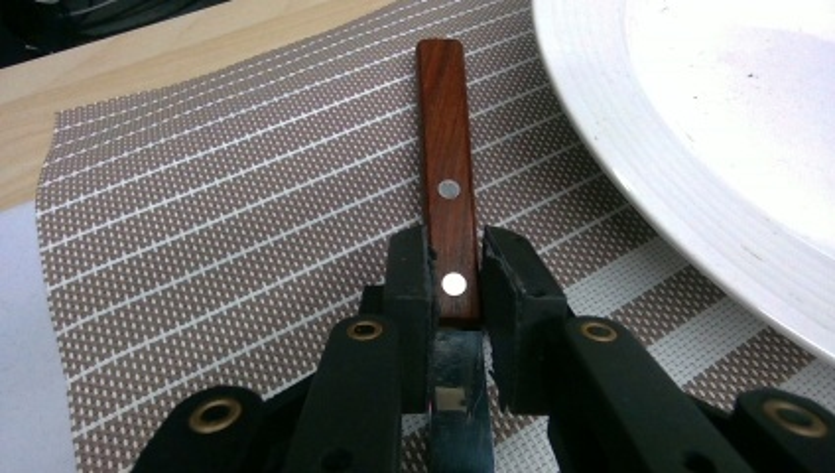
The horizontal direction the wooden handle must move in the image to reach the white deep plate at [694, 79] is right.
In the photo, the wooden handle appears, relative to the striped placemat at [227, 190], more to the right.
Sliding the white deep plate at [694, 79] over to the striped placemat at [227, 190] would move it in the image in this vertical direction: down.
